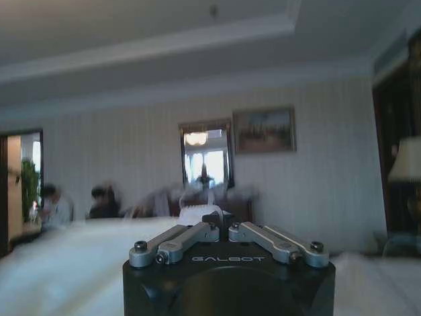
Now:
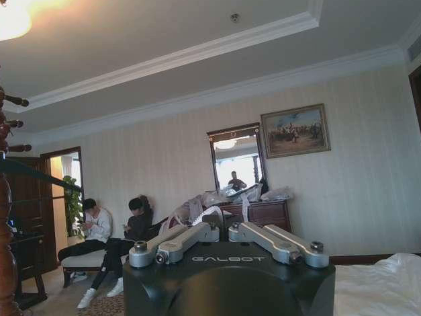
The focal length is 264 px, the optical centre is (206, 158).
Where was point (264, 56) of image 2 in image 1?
[240, 53]
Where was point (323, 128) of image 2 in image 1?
[292, 130]
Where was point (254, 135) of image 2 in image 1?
[224, 131]
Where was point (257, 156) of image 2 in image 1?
[226, 152]
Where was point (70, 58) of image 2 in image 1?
[34, 31]
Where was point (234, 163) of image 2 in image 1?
[202, 156]
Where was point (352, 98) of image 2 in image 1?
[321, 103]
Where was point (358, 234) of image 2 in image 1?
[314, 233]
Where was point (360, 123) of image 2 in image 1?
[326, 128]
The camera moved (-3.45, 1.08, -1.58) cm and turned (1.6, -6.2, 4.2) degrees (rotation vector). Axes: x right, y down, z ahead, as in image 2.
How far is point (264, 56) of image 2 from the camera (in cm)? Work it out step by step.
Same point in image 1: (240, 53)
Lens distortion: small
Corrected for the turn = (240, 53) rotated by (-1.6, 6.2, -4.2) degrees = (261, 56)
Shift in x = 261 - 264 = -3 px, too small to triangulate
Depth by eye ≈ 296.8 cm
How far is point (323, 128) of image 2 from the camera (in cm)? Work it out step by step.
Same point in image 1: (292, 130)
Lens distortion: small
Corrected for the turn = (292, 130) rotated by (-1.6, 6.2, -4.2) degrees = (322, 129)
Shift in x = 322 - 323 = -1 px, too small to triangulate
Depth by eye ≈ 331.1 cm
